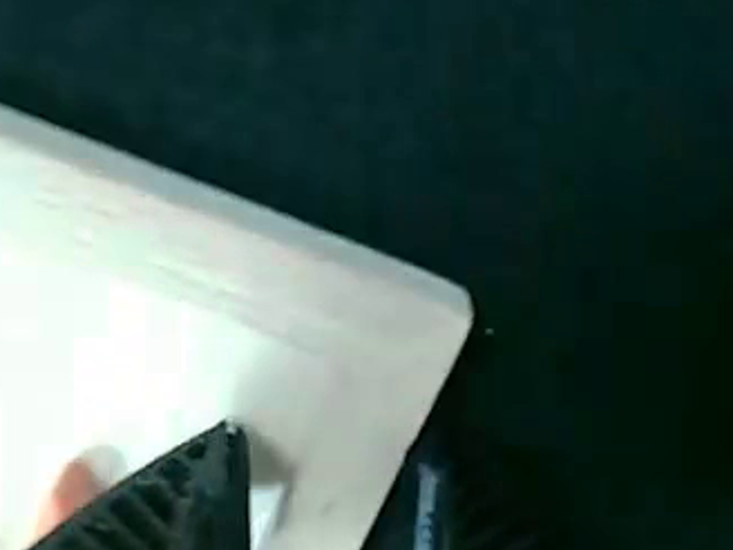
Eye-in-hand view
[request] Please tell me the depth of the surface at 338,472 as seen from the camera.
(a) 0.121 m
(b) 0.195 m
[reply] (a) 0.121 m
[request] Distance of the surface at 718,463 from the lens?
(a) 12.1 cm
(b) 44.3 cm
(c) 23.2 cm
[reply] (a) 12.1 cm
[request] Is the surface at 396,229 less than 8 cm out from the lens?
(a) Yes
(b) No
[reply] (b) No
